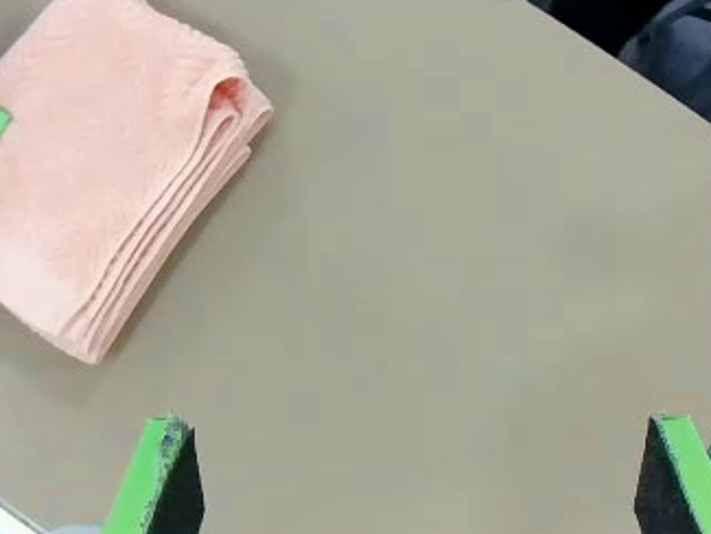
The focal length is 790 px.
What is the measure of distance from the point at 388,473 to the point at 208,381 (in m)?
0.16

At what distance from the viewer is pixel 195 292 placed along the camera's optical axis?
0.62 metres

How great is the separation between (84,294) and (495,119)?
36.1cm

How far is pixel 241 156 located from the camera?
0.61 meters

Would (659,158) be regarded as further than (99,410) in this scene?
Yes

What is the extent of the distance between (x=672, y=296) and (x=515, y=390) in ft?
0.54

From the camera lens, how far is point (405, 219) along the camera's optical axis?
2.091ft

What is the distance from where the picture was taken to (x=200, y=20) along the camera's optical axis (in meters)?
0.64

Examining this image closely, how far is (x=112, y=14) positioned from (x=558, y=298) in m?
0.43

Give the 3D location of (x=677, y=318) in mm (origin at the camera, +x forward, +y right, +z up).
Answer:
(644, 277, -46)

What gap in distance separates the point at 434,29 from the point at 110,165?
0.967ft

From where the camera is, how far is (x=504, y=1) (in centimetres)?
66.5

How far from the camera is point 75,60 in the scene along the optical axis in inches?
22.64

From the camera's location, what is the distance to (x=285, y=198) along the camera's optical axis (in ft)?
2.08

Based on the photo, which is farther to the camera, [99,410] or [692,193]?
[692,193]

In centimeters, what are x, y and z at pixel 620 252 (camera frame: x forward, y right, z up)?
(64.7, 22.5, 1.1)

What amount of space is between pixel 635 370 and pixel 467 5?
34.8 cm

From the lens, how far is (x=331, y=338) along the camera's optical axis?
0.62m

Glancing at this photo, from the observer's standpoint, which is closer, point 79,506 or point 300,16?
point 79,506

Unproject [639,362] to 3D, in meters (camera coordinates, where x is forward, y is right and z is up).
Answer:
(0.638, 0.240, -0.082)

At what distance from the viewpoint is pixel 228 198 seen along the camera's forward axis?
0.63m
